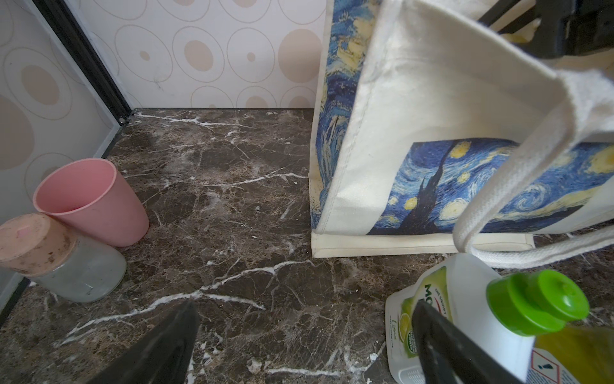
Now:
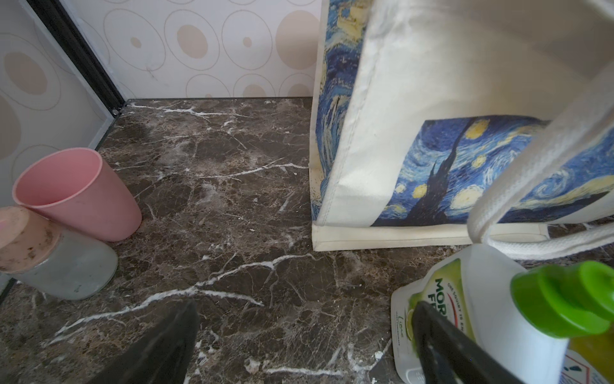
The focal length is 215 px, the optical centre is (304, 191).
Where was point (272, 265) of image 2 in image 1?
[274, 271]
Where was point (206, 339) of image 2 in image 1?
[211, 340]
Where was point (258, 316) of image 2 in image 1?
[260, 319]
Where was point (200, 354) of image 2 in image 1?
[205, 355]
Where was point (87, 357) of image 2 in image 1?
[97, 357]
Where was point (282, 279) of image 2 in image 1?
[283, 284]
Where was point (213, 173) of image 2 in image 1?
[217, 181]
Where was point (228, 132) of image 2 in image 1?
[232, 141]
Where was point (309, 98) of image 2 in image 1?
[309, 110]
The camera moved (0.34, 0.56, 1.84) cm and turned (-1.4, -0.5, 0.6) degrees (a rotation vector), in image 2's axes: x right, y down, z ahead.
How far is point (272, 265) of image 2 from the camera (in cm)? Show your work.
Same point in image 1: (274, 271)
Lens distortion: small
Corrected for the turn = (274, 271) rotated by (1.4, 0.5, -0.6) degrees = (277, 265)
Shift in x = 277 - 272 = 5 px, too small to triangulate
Depth by eye ≈ 28.9 cm
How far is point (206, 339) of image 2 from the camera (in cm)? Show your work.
Same point in image 1: (211, 340)
Lens distortion: small, but non-square pixels can throw off triangulation
Depth by eye ≈ 24.0 cm
